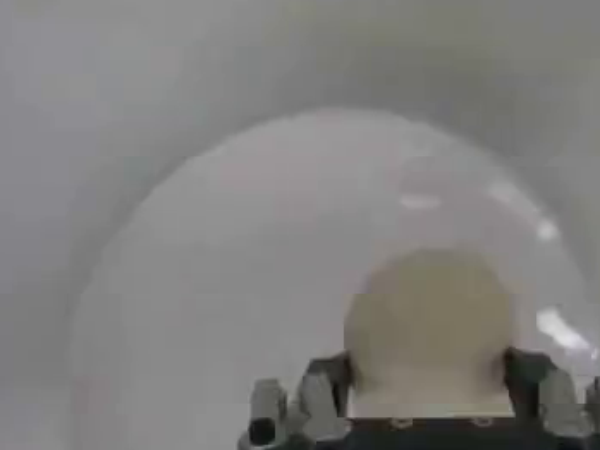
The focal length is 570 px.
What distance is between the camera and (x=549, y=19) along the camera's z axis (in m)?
0.273

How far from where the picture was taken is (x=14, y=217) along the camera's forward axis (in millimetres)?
307

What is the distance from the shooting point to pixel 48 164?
1.005ft

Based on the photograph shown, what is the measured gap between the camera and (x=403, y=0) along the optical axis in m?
0.280

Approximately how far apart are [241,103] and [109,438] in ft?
0.577

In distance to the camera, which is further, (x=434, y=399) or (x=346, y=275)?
(x=346, y=275)

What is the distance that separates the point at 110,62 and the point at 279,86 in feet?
0.271

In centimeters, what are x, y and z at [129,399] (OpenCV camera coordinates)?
(-8.1, 8.5, 29.3)

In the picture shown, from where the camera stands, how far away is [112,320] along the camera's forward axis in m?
0.299

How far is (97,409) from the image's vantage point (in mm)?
298

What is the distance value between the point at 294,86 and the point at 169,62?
0.062 metres

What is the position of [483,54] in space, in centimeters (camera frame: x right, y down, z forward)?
(9.2, -8.6, 27.6)

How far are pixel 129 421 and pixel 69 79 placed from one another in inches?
6.65

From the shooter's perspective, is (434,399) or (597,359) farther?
(597,359)

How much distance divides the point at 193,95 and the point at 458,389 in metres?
0.193

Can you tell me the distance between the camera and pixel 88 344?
30.2cm

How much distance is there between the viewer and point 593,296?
27.5cm

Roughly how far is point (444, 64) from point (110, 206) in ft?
0.592

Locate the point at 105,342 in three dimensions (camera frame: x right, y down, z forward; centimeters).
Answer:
(-9.3, 5.8, 29.8)

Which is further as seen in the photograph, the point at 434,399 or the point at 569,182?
the point at 569,182

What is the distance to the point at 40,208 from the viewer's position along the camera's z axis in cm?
30.7
